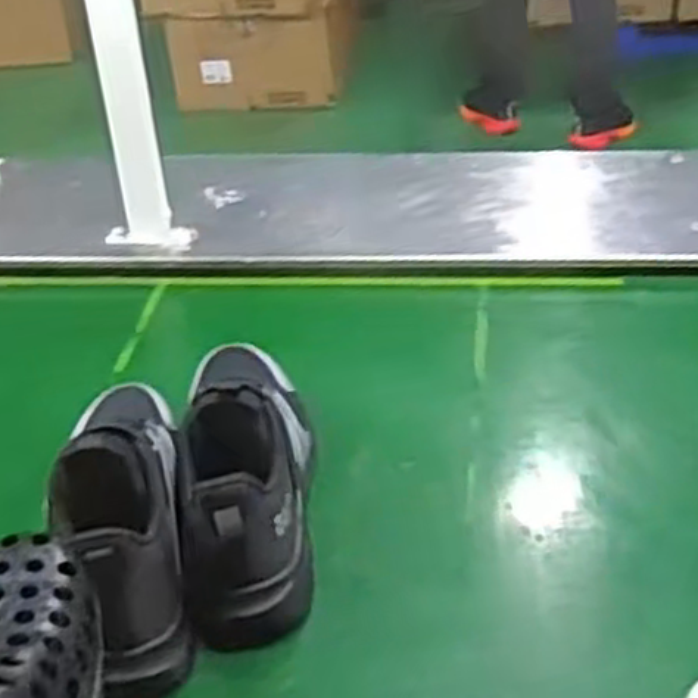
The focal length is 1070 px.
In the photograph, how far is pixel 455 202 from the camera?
1.184m

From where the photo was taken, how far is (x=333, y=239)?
3.788ft

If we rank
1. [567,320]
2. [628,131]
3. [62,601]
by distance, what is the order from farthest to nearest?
[628,131] → [567,320] → [62,601]

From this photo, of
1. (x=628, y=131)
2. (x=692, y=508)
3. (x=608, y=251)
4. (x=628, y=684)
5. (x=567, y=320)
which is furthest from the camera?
(x=628, y=131)

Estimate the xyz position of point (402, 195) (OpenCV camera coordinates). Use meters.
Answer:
(0.061, -0.175, 1.206)

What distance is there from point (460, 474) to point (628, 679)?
214 millimetres

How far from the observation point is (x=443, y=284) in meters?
1.083

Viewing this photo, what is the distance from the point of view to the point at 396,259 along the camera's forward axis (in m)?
1.139

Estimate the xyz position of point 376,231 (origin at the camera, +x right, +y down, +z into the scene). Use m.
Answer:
(0.030, -0.128, 1.161)

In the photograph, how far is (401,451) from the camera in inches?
34.66

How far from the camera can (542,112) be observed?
2.823 metres

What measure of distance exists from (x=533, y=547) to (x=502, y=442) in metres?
0.111

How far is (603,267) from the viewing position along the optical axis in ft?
3.496

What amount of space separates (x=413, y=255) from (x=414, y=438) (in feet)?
1.001

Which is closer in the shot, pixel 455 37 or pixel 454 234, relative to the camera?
pixel 454 234

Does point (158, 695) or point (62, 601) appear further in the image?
point (158, 695)

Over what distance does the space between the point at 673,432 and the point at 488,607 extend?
0.224 m

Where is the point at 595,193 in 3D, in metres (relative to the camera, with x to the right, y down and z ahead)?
(0.270, -0.170, 1.158)

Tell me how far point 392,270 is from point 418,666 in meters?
0.502

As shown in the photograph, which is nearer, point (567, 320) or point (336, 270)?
point (567, 320)

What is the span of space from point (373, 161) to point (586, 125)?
1686mm

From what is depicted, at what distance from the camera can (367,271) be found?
112.3 cm

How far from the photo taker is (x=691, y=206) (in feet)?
3.686
